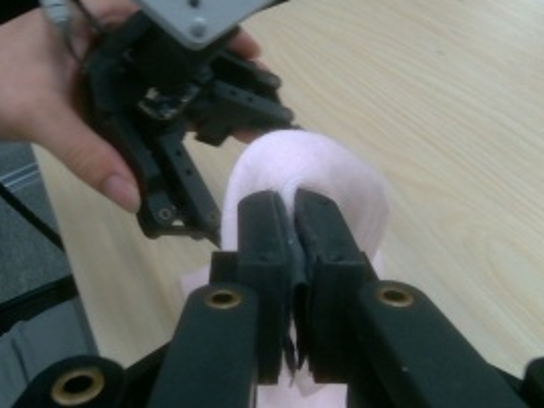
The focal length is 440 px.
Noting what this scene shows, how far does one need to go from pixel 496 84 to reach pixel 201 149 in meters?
0.274

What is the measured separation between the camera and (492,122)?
381 mm

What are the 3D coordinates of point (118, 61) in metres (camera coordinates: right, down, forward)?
(-0.065, -0.061, 0.183)

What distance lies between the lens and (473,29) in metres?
0.470

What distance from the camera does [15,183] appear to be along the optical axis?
1.140m

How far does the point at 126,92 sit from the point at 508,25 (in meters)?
0.441

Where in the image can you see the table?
(522,126)

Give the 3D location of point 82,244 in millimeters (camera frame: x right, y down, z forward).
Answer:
(-141, 30, 318)

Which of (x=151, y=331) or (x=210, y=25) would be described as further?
(x=151, y=331)

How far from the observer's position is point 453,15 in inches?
19.35

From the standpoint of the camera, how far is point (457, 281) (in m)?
0.289

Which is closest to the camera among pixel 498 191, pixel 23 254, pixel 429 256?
pixel 429 256

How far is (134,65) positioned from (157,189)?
0.055 meters

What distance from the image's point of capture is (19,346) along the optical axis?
31.4cm

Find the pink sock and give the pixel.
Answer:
[342, 171]

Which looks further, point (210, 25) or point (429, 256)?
point (429, 256)

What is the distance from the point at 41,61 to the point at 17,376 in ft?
0.750

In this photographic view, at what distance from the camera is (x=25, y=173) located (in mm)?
1160

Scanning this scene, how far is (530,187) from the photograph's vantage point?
0.334 meters
